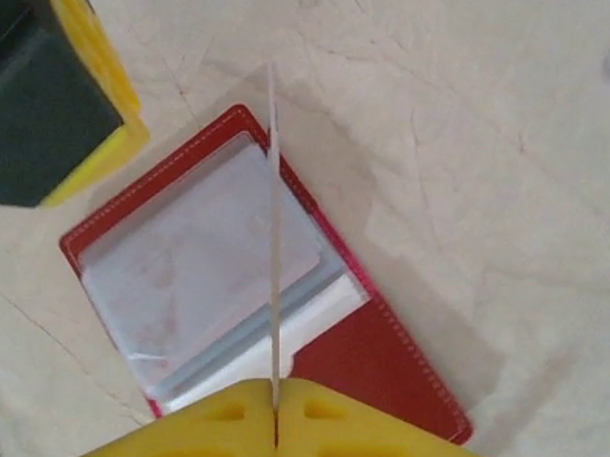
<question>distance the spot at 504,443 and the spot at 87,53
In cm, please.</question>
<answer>18.9</answer>
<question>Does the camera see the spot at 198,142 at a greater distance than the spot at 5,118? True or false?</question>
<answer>True</answer>
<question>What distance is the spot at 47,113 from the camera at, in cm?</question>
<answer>14.0</answer>
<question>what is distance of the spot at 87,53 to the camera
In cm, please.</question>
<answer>15.2</answer>
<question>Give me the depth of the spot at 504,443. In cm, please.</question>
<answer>22.3</answer>
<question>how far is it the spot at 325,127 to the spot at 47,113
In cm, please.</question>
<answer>13.6</answer>
